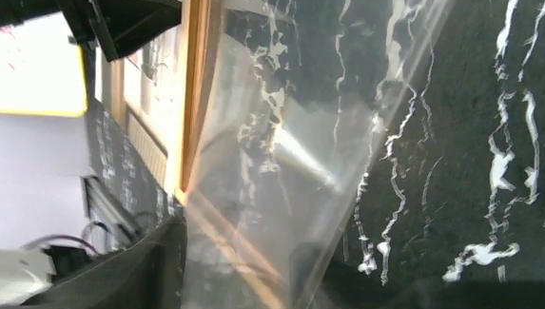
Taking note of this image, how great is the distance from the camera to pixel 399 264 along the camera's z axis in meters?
0.227

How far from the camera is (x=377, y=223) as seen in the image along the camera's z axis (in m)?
0.236

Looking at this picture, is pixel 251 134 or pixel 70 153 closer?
pixel 251 134

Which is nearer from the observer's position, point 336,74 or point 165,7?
point 336,74

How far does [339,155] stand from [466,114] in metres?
0.082

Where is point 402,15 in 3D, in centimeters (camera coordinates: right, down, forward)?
(6.2, -6.7, 20.5)

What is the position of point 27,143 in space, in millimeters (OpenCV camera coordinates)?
(-479, -23, 776)

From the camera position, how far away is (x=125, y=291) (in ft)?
0.282

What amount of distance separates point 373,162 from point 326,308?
0.160m

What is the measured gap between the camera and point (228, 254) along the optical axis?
0.384 m

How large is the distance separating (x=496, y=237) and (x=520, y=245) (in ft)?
0.034

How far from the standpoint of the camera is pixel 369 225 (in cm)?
24.0

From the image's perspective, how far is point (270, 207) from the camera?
31.8 cm

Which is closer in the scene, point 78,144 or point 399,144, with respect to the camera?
point 399,144

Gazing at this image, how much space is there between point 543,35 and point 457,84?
36 mm

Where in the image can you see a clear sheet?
(303, 86)

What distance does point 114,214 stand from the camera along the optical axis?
72.2 centimetres

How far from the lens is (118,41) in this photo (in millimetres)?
327
